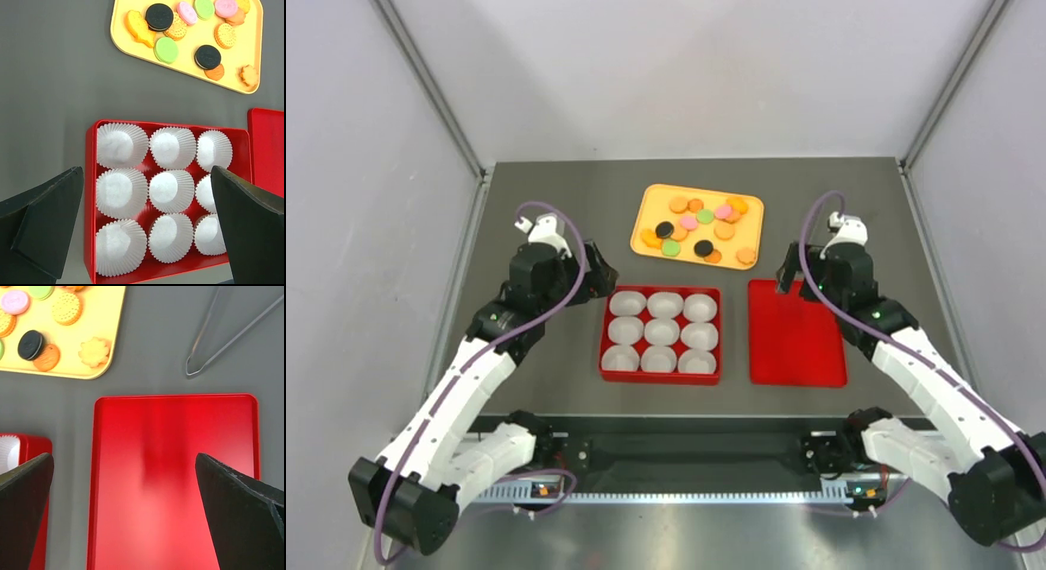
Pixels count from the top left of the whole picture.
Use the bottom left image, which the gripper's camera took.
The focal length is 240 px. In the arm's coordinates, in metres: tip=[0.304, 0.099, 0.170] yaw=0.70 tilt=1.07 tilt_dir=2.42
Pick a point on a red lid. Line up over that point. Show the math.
Red lid: pixel (178, 460)
Going straight down, the gripper lands at: (156, 464)
Offset right in the image ≈ 0.028 m
Offset up in the image ≈ 0.005 m
Image right, in the arm's axes = (cos(yaw), sin(yaw)) = (cos(0.70), sin(0.70)) = (0.765, 0.644)
Image up, in the arm's axes = (-sin(yaw), cos(yaw)) = (-0.644, 0.765)
Move = offset right * image right + offset up * image up = 0.028 * (0.765, 0.644) + 0.005 * (-0.644, 0.765) = (0.018, 0.022) m
Target = tip + move = (0.304, 0.099) + (0.018, 0.022) = (0.322, 0.121) m
Distance to move = sqrt(0.018^2 + 0.022^2) = 0.028 m
Lined up before the move (within 0.02 m)? 0.028 >= 0.02, so no
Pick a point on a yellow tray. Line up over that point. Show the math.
Yellow tray: pixel (111, 314)
Going straight down, the gripper lands at: (156, 464)
Offset right in the image ≈ -0.058 m
Offset up in the image ≈ 0.209 m
Image right, in the arm's axes = (cos(yaw), sin(yaw)) = (cos(0.70), sin(0.70)) = (0.765, 0.644)
Image up, in the arm's axes = (-sin(yaw), cos(yaw)) = (-0.644, 0.765)
Move = offset right * image right + offset up * image up = -0.058 * (0.765, 0.644) + 0.209 * (-0.644, 0.765) = (-0.179, 0.123) m
Target = tip + move = (0.304, 0.099) + (-0.179, 0.123) = (0.125, 0.222) m
Distance to move = sqrt((-0.179)^2 + 0.123^2) = 0.217 m
Lined up before the move (within 0.02 m)? 0.217 >= 0.02, so no
